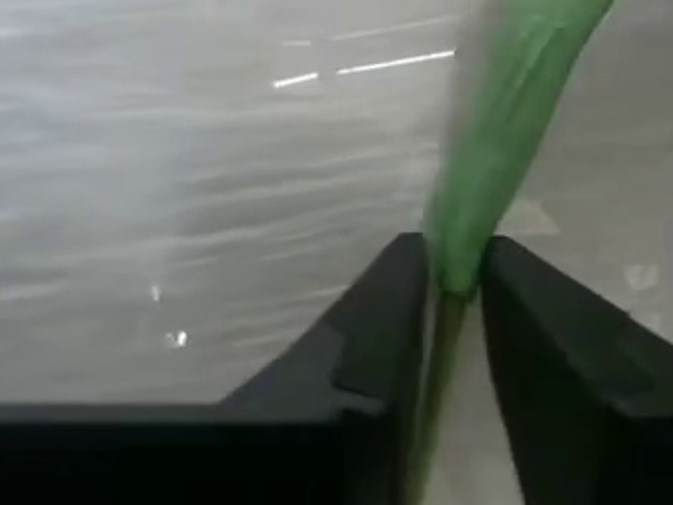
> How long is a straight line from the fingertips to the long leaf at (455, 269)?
1.0cm.
